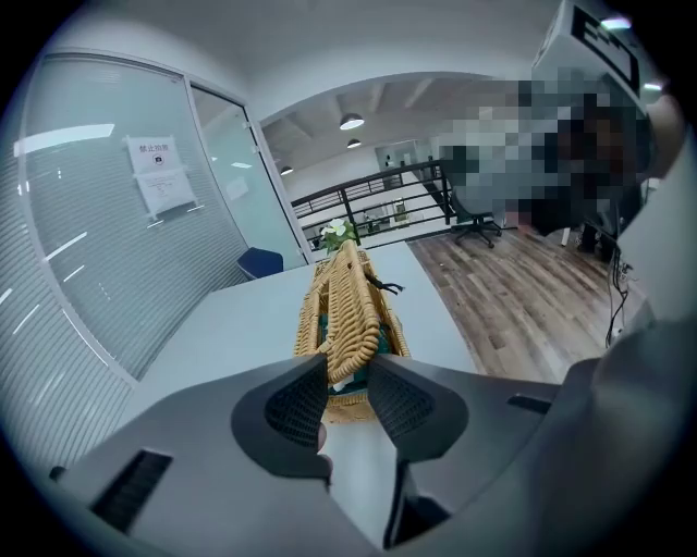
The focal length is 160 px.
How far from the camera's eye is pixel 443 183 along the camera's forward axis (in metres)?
1.816

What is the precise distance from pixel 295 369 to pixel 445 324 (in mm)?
264

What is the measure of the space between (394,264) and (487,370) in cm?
92.7

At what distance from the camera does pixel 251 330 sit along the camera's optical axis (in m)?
0.397

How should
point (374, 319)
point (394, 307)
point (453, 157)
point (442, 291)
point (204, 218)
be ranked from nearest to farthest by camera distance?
point (374, 319), point (394, 307), point (204, 218), point (442, 291), point (453, 157)

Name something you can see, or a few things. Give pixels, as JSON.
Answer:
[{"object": "lid", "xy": [346, 305]}]

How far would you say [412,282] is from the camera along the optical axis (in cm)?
36.6

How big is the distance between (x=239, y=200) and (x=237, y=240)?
1.573 ft

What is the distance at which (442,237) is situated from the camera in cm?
205.4

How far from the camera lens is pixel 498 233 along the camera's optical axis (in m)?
1.690

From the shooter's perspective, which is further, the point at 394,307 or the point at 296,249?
the point at 296,249

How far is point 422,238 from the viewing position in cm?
223.1

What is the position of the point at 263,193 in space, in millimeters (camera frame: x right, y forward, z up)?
(-990, 1694, 972)

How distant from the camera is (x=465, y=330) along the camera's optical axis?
0.955 metres

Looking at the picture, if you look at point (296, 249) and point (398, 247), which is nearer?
point (398, 247)

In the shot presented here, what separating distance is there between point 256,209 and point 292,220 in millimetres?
591

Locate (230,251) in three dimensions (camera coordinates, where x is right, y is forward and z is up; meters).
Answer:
(-0.805, 0.989, 0.164)

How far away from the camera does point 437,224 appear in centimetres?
230.1
